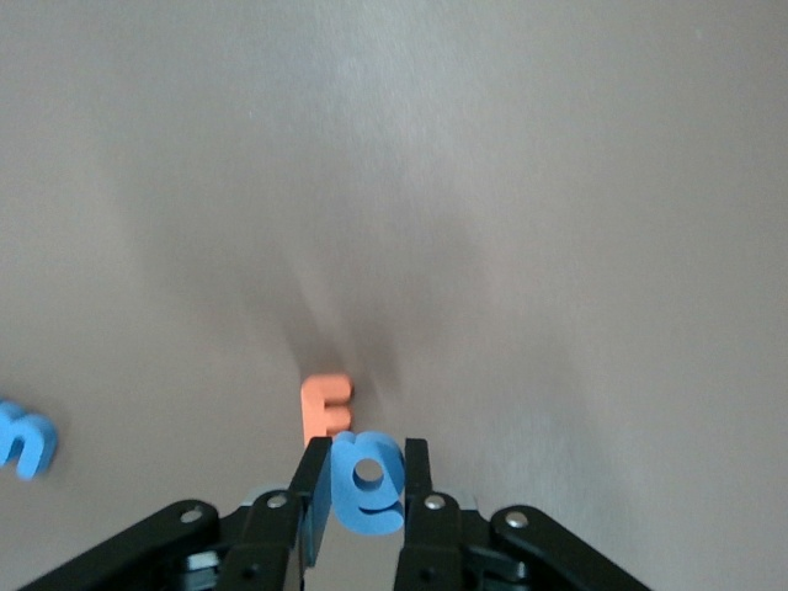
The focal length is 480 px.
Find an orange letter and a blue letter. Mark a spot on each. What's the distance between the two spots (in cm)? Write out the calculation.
Orange letter: at (326, 406), depth ≈ 19.7 cm
Blue letter: at (369, 486), depth ≈ 15.2 cm
Difference in the image plane ≈ 2.6 cm
Depth difference = 19.7 − 15.2 = 4.5 cm
Straight-line distance = √(difference in the image plane² + depth difference²) = √(2.6² + 4.5²) = 5.2 cm
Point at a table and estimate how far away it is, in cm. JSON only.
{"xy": [148, 296], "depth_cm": 20.0}
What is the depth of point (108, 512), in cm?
21.3
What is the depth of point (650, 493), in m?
0.198
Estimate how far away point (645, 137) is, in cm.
18.1
